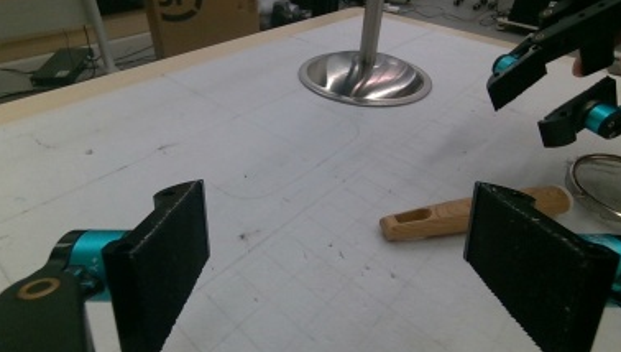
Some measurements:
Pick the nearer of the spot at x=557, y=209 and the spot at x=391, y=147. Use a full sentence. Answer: For the spot at x=557, y=209 versus the spot at x=391, y=147, closer to the camera is the spot at x=557, y=209.
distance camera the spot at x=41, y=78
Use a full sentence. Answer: The z-distance from the camera to the spot at x=41, y=78 is 158.4 centimetres.
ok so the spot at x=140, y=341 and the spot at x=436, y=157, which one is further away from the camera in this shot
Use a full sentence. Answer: Of the spot at x=140, y=341 and the spot at x=436, y=157, the more remote from the camera is the spot at x=436, y=157.
